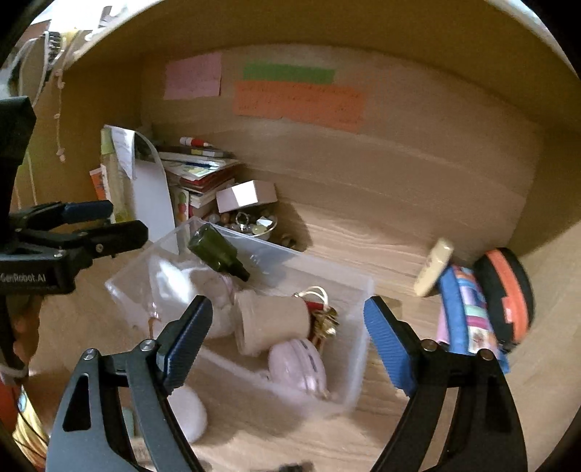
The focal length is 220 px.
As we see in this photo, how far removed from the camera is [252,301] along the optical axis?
7.89 inches

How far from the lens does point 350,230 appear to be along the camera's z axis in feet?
1.183

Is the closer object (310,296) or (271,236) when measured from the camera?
(310,296)

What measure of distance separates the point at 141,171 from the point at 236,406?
1.146 ft

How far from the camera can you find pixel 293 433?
0.153 meters

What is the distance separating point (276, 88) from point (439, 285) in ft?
1.292

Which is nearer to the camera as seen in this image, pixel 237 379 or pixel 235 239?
pixel 237 379

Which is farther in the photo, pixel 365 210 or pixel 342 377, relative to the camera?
pixel 365 210

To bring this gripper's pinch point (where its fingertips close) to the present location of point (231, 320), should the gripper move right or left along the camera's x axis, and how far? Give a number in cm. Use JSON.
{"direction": "left", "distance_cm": 5.5}

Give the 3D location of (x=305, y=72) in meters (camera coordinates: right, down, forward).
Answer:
(0.026, -0.246, 0.256)

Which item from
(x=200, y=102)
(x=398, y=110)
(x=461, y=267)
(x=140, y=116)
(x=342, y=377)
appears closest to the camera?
(x=342, y=377)

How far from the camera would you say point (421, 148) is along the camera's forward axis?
10.06 inches

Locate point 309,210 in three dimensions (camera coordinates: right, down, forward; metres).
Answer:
(0.037, -0.053, 0.370)

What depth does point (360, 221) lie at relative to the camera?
34.7 centimetres

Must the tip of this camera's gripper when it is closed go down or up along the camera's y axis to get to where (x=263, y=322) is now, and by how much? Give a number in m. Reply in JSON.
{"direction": "down", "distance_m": 0.035}

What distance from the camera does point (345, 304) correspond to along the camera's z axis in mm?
279

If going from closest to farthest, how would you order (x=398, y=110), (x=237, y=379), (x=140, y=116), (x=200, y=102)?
(x=237, y=379), (x=398, y=110), (x=200, y=102), (x=140, y=116)

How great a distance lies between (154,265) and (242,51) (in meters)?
0.343

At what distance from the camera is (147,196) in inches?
12.24

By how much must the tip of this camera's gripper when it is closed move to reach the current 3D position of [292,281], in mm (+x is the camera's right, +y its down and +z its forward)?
(6, 16, 163)

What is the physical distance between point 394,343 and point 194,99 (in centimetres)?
44.9

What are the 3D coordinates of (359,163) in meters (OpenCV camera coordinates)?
(0.106, -0.116, 0.303)

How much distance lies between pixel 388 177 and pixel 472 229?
0.171m

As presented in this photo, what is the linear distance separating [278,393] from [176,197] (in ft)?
0.989

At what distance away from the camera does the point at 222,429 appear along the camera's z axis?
0.148m

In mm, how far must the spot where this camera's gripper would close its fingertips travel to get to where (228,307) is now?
102

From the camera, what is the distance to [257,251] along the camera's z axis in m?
0.285
